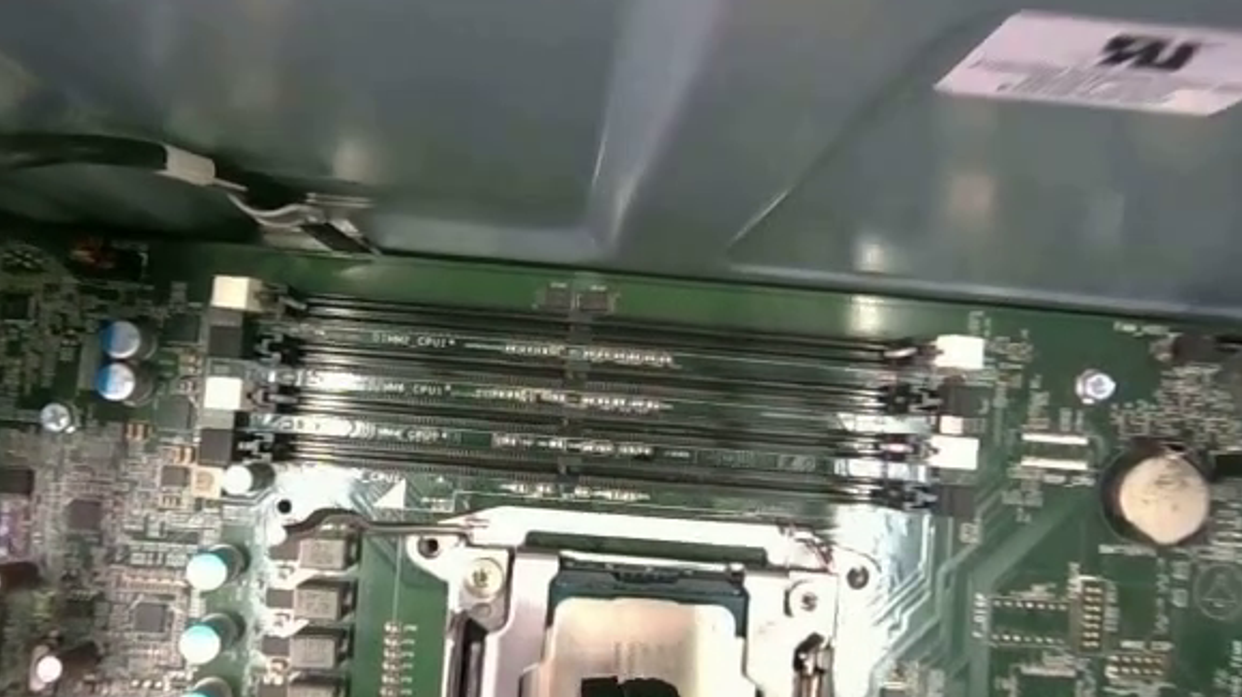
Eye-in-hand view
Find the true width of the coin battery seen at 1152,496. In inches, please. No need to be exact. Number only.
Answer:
1
